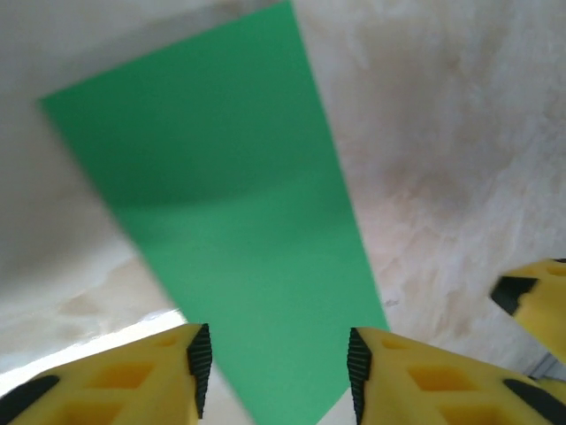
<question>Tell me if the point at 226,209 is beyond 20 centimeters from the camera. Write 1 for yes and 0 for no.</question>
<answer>0</answer>
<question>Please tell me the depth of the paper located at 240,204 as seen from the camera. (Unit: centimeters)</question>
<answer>14.2 centimeters</answer>
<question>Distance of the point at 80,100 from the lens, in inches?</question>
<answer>4.0 inches</answer>
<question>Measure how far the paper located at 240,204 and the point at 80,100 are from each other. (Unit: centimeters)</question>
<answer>6.6 centimeters</answer>
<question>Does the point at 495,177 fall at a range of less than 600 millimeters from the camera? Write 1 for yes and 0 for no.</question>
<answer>1</answer>
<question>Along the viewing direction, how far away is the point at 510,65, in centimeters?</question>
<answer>25.3 centimeters</answer>
